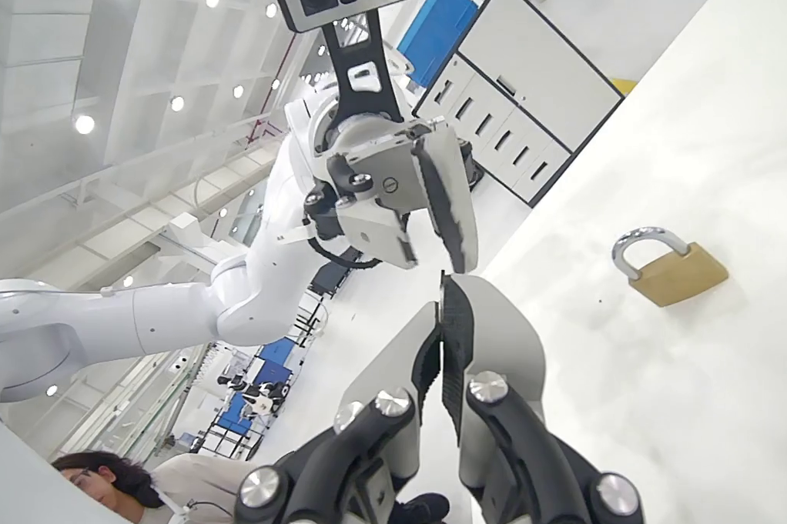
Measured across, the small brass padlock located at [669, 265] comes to four centimetres.
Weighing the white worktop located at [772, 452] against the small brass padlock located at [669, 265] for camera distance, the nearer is the white worktop.
